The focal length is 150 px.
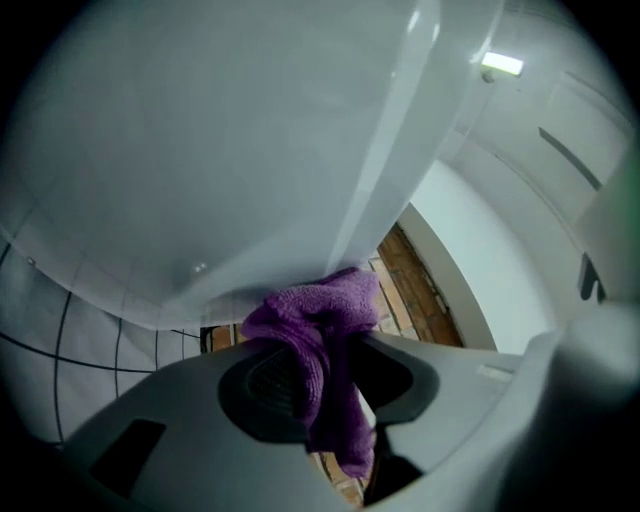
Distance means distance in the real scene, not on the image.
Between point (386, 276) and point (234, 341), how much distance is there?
0.458 meters

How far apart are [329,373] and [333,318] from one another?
0.037m

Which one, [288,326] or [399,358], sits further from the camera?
[288,326]

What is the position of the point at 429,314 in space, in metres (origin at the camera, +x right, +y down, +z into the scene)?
(0.343, 0.192, 0.409)

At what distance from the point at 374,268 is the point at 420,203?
1.101ft

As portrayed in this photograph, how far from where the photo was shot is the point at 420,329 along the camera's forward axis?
37.7cm

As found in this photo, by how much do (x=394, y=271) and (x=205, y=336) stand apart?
1.857ft

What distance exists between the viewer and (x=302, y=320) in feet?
0.271

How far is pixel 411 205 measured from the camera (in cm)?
50.3

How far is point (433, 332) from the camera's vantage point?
37.5 centimetres

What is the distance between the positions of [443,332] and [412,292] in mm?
171

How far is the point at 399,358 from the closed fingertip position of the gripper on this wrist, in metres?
0.063

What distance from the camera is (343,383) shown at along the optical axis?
8.1 centimetres

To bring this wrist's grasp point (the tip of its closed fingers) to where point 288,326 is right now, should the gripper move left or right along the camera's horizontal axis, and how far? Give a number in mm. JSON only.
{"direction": "left", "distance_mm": 27}

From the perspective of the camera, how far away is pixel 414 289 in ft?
1.489

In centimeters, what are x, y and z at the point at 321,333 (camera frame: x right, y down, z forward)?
(-0.1, 4.8, 8.6)

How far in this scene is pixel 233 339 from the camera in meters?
0.283

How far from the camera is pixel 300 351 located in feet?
0.249

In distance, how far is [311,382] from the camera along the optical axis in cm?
7.4

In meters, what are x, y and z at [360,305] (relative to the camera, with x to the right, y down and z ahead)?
(0.024, 0.032, 0.091)

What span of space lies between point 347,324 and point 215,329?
35.1 centimetres
